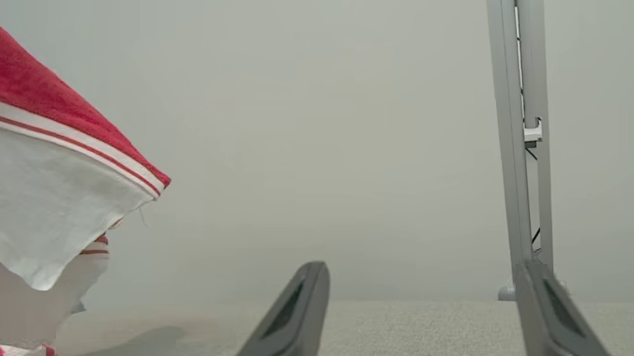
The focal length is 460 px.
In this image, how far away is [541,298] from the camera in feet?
0.269

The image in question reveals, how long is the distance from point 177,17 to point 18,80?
0.480 metres

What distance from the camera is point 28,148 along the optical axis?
0.381 m

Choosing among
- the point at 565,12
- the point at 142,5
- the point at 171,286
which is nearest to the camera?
the point at 565,12

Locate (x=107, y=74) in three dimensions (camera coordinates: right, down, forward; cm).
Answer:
(-35.7, -17.6, 92.2)

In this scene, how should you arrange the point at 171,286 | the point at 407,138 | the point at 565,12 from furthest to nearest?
the point at 171,286 → the point at 407,138 → the point at 565,12

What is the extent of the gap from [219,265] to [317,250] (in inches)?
8.61

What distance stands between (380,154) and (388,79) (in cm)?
11.4

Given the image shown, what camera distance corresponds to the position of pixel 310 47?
0.741 m

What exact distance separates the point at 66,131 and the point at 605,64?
0.599m

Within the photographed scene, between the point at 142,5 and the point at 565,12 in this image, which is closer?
the point at 565,12

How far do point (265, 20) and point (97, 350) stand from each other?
0.508 metres

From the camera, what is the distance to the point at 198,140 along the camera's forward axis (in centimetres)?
87.6

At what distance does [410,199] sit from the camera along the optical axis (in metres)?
0.728

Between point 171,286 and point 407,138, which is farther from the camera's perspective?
point 171,286

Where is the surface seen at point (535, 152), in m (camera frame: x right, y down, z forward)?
(0.316, -0.041, 0.635)

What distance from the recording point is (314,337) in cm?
9.0

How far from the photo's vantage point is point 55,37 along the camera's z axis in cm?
94.9

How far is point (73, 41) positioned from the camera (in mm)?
933

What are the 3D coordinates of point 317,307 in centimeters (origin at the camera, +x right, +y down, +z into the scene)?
(0.0, 2.7, 9.5)

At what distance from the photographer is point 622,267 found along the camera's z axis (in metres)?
0.611

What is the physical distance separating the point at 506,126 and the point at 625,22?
0.644 feet
